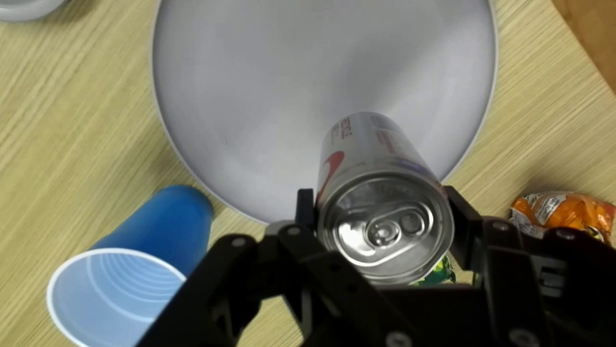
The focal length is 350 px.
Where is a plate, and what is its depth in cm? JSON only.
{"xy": [270, 66], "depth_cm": 27.7}
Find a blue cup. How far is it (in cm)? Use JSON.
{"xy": [114, 286], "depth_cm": 26.4}
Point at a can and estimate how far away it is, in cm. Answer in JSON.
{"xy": [386, 217], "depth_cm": 14.0}
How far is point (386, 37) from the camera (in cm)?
27.2
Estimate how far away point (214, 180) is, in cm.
30.5
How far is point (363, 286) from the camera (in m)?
0.084
